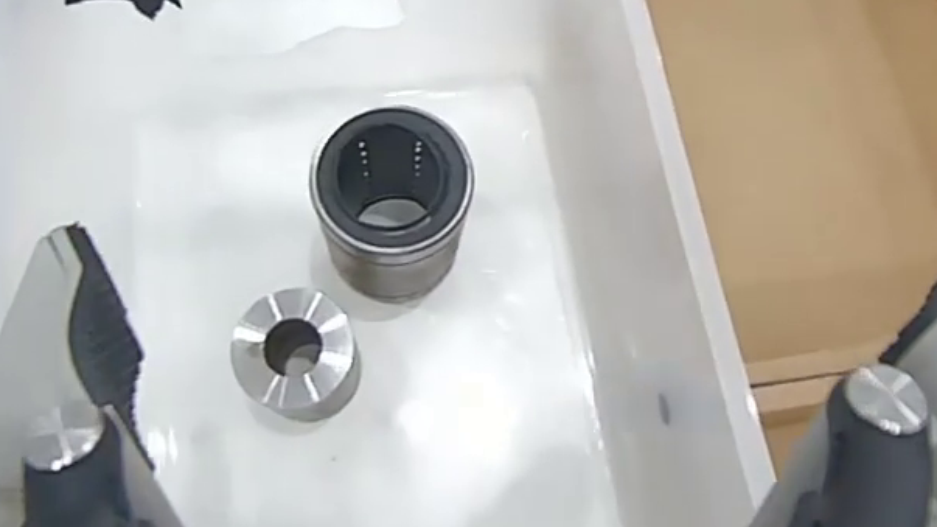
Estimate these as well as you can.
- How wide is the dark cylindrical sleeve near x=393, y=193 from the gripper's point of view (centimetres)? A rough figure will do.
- 5 centimetres.
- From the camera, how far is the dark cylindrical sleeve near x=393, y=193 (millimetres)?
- 264 millimetres.
